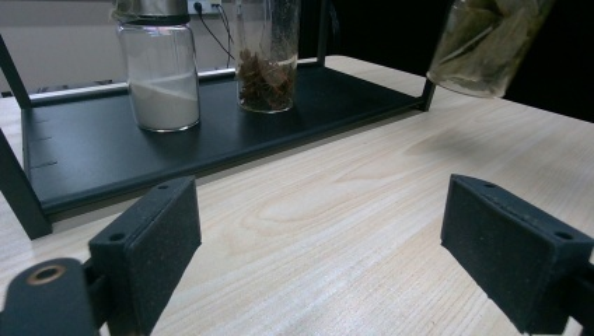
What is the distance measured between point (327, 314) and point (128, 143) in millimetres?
205

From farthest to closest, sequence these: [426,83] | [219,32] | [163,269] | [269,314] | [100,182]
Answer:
[219,32] > [426,83] > [100,182] > [269,314] > [163,269]

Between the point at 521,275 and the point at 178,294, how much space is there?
0.445 ft

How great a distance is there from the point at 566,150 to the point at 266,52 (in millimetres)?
320

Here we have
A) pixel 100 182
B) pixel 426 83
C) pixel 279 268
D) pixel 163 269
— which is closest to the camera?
pixel 163 269

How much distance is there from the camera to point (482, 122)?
36.0 centimetres

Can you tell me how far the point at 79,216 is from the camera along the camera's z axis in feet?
0.605

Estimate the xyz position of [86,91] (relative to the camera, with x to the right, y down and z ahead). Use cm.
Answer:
(-22.6, -8.2, 32.4)

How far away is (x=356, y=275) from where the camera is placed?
0.160 m

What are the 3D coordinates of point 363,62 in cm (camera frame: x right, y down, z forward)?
(13.4, -20.7, 59.5)

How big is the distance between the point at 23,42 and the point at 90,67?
0.223m

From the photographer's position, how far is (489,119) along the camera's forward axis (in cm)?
37.0

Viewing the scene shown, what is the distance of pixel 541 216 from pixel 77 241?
207 mm

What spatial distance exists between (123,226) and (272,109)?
0.262m

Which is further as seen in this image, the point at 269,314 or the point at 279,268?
the point at 279,268

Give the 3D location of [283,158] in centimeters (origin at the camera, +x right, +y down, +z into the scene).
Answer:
(-1.0, -0.7, 25.7)

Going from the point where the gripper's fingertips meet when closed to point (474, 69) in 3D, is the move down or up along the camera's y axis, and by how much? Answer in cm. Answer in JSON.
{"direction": "up", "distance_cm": 8.5}

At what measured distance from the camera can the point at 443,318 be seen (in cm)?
14.1

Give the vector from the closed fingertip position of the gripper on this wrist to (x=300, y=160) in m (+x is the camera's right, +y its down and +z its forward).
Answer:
(-0.006, -0.013, 0.144)

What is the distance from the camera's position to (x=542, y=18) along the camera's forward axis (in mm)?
217

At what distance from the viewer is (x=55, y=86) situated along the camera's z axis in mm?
1282

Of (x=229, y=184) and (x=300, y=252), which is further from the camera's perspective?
(x=229, y=184)

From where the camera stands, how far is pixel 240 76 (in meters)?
0.309

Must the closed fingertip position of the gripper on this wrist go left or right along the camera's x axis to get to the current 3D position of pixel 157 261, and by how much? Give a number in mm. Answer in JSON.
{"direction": "left", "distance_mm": 43}

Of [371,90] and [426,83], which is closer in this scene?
[426,83]

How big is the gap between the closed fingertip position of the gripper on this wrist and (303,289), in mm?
66

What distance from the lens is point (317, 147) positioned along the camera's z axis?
10.97 inches
